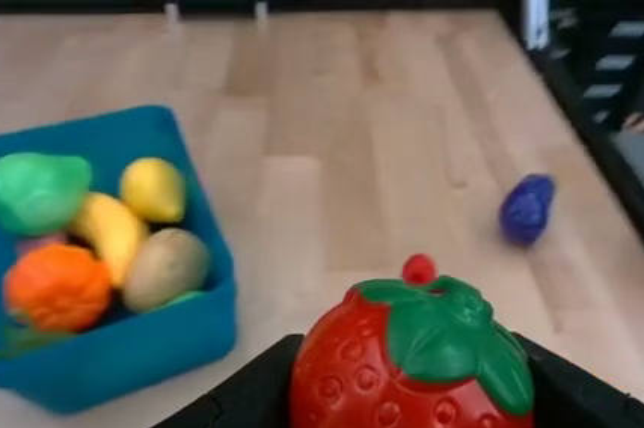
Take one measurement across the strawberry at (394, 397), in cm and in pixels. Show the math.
Physical size ≈ 3.9 cm
Opposite edges: (290, 397), (533, 397)
Size in pixels = 533 − 290 = 243 px
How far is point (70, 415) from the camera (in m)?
0.25
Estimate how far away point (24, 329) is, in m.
0.25
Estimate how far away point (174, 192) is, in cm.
32.4
